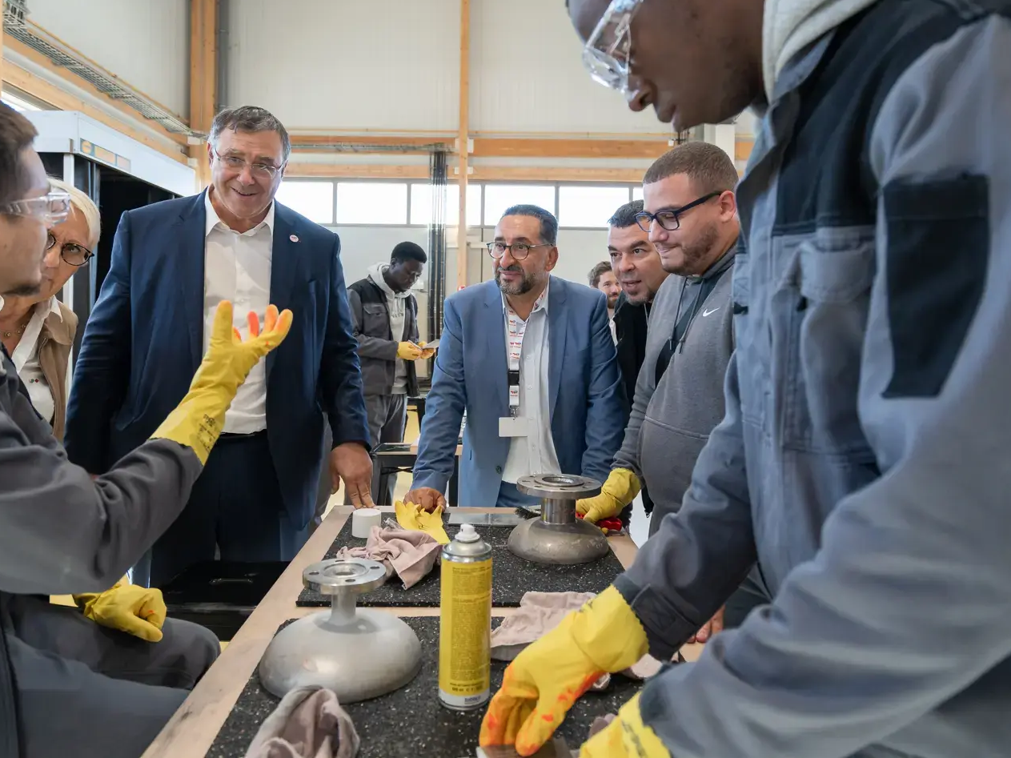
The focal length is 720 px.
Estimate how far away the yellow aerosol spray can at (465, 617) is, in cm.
98.9
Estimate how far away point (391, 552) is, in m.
1.54
